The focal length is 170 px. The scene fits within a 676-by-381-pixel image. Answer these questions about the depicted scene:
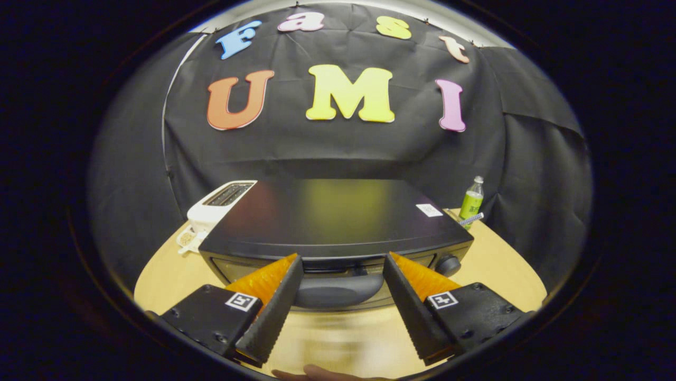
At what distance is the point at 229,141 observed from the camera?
0.549m

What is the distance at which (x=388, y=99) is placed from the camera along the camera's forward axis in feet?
1.864

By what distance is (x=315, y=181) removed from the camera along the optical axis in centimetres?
33.0

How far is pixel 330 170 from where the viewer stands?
634 mm

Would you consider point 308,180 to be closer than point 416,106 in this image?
Yes

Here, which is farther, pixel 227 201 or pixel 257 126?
pixel 257 126

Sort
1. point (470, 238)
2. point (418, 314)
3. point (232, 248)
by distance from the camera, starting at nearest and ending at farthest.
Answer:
point (418, 314), point (232, 248), point (470, 238)

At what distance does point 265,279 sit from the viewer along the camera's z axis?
0.317ft

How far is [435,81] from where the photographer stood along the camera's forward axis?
52.2 cm

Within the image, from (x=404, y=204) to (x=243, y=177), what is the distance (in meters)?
0.611

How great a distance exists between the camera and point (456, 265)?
0.164 meters

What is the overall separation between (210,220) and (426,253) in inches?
13.10

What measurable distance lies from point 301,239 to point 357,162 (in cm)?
51.5

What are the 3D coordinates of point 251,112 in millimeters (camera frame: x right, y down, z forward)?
(-353, -378, 530)

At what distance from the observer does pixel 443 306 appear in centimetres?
5.5

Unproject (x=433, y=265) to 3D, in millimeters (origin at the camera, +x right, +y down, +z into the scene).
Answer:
(111, 94, 173)

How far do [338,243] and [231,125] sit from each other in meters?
0.684

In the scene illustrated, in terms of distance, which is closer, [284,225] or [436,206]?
[284,225]

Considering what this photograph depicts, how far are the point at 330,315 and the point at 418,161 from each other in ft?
2.203

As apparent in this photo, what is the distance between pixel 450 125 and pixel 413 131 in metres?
0.205

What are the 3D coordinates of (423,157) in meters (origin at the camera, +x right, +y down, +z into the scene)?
(0.339, -0.189, 0.648)

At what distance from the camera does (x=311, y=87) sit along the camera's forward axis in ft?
1.753

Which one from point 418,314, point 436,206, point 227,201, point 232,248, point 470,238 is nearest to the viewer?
point 418,314
